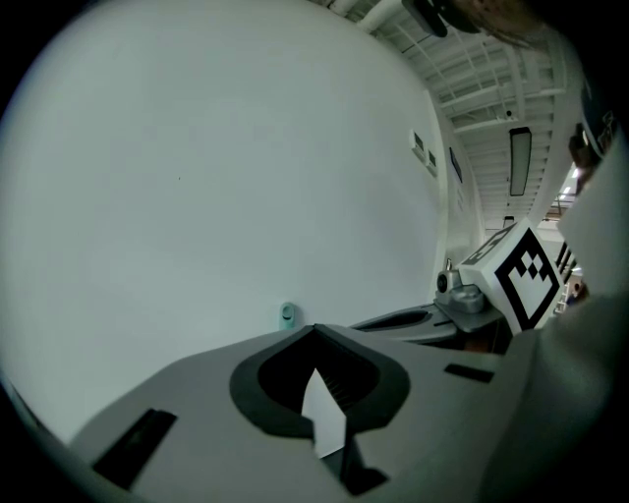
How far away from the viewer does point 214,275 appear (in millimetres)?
168

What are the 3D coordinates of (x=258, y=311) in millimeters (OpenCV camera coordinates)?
(-81, 89, 199)

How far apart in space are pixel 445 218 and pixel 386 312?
1.595 ft

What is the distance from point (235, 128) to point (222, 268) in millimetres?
198

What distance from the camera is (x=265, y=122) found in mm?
178

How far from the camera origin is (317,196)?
0.23 meters

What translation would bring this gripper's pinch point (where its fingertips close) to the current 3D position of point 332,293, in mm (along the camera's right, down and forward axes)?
(24, 23, 149)

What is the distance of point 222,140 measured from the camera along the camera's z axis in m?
0.15

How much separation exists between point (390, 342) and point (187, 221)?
0.756ft

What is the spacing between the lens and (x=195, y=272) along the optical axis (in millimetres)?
156

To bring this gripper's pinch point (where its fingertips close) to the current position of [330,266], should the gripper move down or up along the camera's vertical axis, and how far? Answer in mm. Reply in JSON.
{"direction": "up", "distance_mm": 26}

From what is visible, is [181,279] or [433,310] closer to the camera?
[433,310]

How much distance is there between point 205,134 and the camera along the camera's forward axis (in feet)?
0.47

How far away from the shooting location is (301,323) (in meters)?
0.23

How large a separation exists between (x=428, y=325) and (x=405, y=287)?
0.35 m

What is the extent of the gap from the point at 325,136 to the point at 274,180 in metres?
0.14

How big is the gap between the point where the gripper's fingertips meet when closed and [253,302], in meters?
0.13

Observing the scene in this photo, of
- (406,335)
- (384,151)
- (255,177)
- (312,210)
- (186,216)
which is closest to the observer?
(406,335)

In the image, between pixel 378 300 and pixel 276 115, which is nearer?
pixel 276 115

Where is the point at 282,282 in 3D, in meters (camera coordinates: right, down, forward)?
(-0.047, 0.047, 0.213)

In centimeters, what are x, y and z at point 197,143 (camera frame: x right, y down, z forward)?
(-15.5, -14.1, 13.9)

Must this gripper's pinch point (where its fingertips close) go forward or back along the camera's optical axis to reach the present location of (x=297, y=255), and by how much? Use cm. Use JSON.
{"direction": "forward", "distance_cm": 11.2}

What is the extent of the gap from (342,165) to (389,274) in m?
0.27

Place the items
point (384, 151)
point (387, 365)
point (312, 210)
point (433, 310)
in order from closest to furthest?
1. point (387, 365)
2. point (433, 310)
3. point (312, 210)
4. point (384, 151)

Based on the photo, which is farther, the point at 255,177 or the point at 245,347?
the point at 255,177

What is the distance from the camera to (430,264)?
48.1cm

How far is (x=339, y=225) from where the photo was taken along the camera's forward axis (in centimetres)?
25.5
